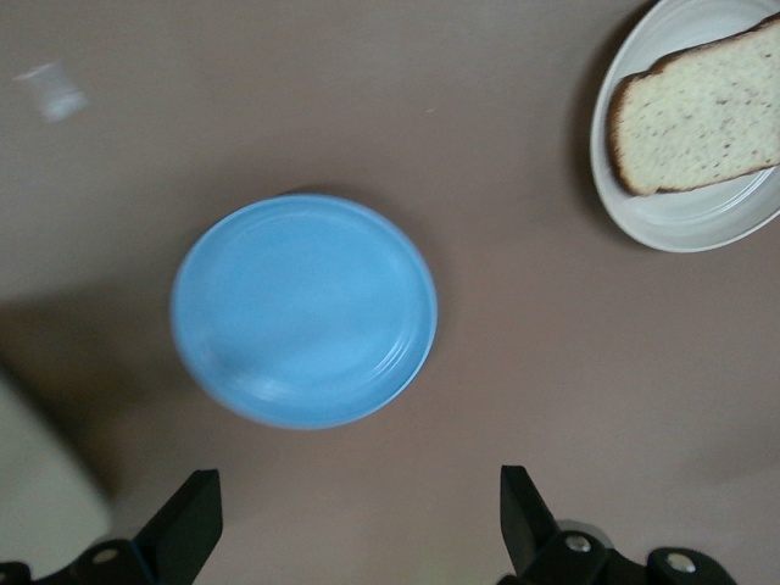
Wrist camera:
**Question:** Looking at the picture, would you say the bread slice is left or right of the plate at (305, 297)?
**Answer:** right

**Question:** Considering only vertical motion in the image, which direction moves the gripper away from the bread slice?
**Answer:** down

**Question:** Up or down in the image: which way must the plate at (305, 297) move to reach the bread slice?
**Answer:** up

